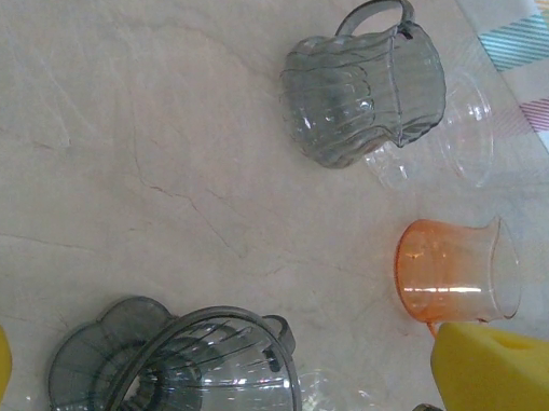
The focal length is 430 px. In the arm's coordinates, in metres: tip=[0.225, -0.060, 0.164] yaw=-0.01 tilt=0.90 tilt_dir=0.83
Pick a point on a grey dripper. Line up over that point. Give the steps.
Grey dripper: at (175, 379)
Spot straight below the gripper: (22, 298)
Error right in the image ≈ 0.074 m
Error up in the image ≈ -0.045 m
Image right, in the arm's axes = (cos(yaw), sin(yaw)) = (cos(-0.01), sin(-0.01)) = (1.000, -0.010)
Image up, in the arm's axes = (-sin(yaw), cos(yaw)) = (0.010, 1.000)
Move = error right · image right + error up · image up = 0.074 · (1.000, -0.010) + (-0.045) · (0.010, 1.000) = (0.074, -0.046) m
New position = tip + move = (0.225, -0.060) + (0.074, -0.046) = (0.299, -0.106) m
Length of the move = √(0.074² + (-0.046)²) = 0.087 m
Lined up before moving (within 0.02 m)? 0.087 ≥ 0.02, so no
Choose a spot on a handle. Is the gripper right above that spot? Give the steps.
Handle: at (382, 4)
Spot straight below the gripper: (22, 298)
Error right in the image ≈ 0.236 m
Error up in the image ≈ 0.217 m
Image right, in the arm's axes = (cos(yaw), sin(yaw)) = (cos(-0.01), sin(-0.01)) = (1.000, -0.010)
Image up, in the arm's axes = (-sin(yaw), cos(yaw)) = (0.010, 1.000)
Move = error right · image right + error up · image up = 0.236 · (1.000, -0.010) + 0.217 · (0.010, 1.000) = (0.238, 0.215) m
New position = tip + move = (0.225, -0.060) + (0.238, 0.215) = (0.463, 0.155) m
Length of the move = √(0.238² + 0.215²) = 0.321 m
Lined up (within 0.02 m)? 0.321 ≥ 0.02, so no
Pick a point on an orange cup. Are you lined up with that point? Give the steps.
Orange cup: at (450, 271)
Spot straight below the gripper: (22, 298)
Error right in the image ≈ 0.348 m
Error up in the image ≈ 0.005 m
Image right, in the arm's axes = (cos(yaw), sin(yaw)) = (cos(-0.01), sin(-0.01)) = (1.000, -0.010)
Image up, in the arm's axes = (-sin(yaw), cos(yaw)) = (0.010, 1.000)
Move = error right · image right + error up · image up = 0.348 · (1.000, -0.010) + 0.005 · (0.010, 1.000) = (0.348, 0.002) m
New position = tip + move = (0.225, -0.060) + (0.348, 0.002) = (0.573, -0.058) m
Length of the move = √(0.348² + 0.002²) = 0.348 m
Lined up (within 0.02 m)? 0.348 ≥ 0.02, so no
